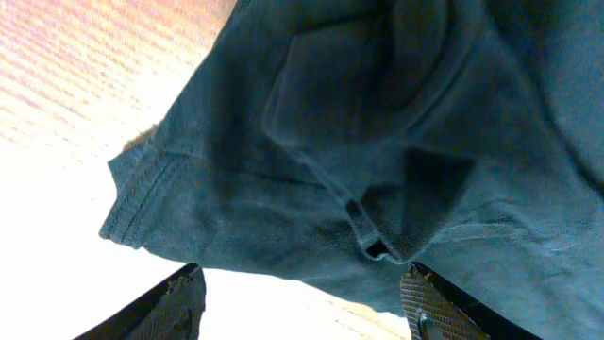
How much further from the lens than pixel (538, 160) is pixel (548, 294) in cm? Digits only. 3
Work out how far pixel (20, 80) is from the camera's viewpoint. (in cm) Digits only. 11
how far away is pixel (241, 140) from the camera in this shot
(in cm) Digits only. 12
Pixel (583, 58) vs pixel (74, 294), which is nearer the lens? pixel (583, 58)
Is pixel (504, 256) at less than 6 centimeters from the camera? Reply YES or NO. NO
